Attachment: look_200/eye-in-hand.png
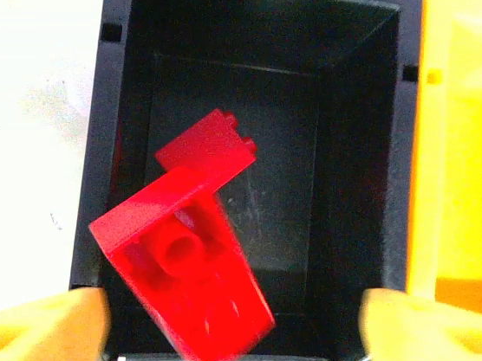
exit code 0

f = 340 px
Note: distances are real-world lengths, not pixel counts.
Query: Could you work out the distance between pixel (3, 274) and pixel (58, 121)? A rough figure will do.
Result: about 3 inches
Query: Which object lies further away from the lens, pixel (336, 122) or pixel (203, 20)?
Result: pixel (336, 122)
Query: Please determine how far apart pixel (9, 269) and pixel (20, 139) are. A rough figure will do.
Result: about 3 inches
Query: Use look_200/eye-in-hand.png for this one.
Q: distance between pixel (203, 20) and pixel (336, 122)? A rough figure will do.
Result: about 3 inches
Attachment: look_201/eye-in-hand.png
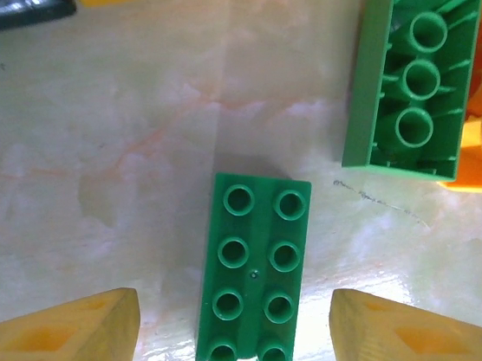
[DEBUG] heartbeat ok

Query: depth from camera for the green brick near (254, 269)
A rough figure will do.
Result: about 4 inches
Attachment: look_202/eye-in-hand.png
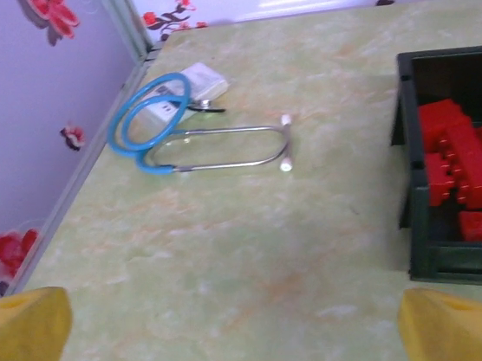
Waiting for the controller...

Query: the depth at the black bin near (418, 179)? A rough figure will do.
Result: about 9 inches
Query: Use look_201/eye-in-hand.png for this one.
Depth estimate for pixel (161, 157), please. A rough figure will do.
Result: about 5 inches
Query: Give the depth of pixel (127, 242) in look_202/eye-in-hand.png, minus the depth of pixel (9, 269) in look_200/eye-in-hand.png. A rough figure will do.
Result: 6 inches
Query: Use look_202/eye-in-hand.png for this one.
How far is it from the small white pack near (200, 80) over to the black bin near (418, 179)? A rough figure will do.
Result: about 12 inches
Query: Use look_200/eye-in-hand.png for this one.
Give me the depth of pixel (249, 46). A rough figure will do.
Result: about 7 inches
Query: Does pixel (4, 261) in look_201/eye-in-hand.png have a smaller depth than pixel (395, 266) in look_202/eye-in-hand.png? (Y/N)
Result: Y
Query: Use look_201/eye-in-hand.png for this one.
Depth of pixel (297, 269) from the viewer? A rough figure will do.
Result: about 4 inches
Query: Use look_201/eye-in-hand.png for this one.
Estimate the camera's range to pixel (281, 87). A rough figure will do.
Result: about 5 inches
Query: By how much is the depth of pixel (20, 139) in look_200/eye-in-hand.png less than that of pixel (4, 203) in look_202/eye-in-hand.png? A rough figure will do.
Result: 8 inches
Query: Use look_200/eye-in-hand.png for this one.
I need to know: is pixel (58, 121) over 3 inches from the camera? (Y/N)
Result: Y
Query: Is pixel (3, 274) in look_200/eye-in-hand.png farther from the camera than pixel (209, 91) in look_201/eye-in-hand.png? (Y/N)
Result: Y
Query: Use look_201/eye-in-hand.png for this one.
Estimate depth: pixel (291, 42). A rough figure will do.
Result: about 5 inches
